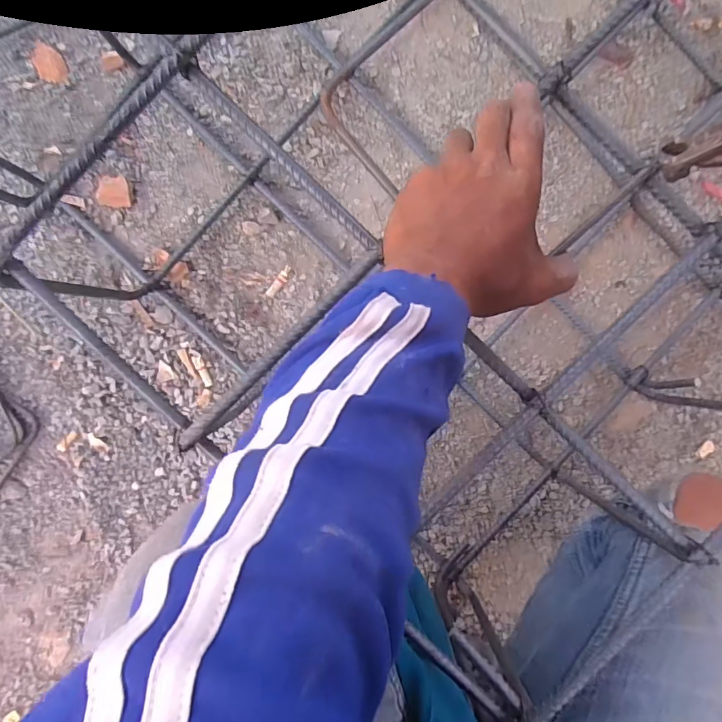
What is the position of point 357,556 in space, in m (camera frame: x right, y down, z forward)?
(-0.001, 0.057, 0.146)

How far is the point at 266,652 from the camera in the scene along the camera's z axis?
0.388 feet

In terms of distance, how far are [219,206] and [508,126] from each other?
0.39 m

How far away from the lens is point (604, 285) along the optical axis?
0.63 meters

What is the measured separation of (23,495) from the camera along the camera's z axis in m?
0.59

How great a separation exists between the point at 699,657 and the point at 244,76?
0.72 m

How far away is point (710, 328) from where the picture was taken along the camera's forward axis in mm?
653

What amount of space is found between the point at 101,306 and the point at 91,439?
158 millimetres

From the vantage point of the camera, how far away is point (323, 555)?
138mm

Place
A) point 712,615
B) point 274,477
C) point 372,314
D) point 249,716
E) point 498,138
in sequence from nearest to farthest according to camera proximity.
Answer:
1. point 249,716
2. point 274,477
3. point 372,314
4. point 498,138
5. point 712,615

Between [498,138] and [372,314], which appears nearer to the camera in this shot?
[372,314]

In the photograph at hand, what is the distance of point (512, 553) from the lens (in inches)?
25.66

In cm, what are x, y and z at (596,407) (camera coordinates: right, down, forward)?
(30.1, 5.9, 63.8)

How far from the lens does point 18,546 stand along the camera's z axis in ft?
1.99

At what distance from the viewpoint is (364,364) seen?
0.21 metres

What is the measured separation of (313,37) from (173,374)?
0.43 metres

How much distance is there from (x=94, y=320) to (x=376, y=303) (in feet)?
1.61

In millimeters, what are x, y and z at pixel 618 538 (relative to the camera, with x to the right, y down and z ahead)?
(240, 166, 464)

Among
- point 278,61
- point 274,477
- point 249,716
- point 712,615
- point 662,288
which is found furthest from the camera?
point 278,61

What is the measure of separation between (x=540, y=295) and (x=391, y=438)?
0.18 metres

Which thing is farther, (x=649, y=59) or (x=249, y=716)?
(x=649, y=59)

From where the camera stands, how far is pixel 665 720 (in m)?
0.37

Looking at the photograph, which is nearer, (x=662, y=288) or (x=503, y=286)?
(x=503, y=286)
